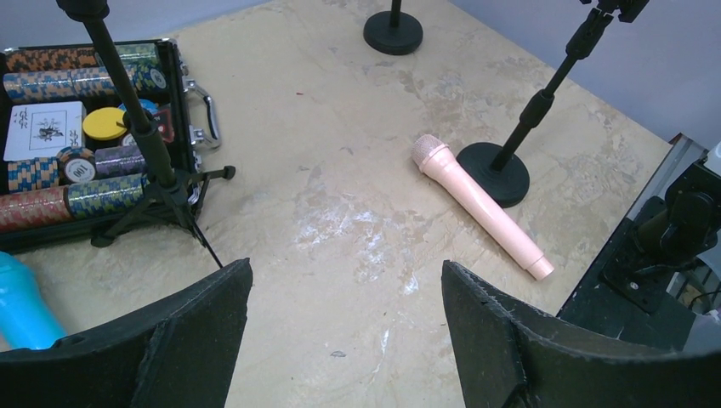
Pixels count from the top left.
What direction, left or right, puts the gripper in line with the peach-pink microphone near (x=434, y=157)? right
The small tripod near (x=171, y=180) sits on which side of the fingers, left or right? left
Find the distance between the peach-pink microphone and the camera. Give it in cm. 47.7 centimeters
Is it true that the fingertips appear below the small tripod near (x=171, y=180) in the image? yes
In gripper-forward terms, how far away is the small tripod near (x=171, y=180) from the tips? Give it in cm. 15.3 centimeters
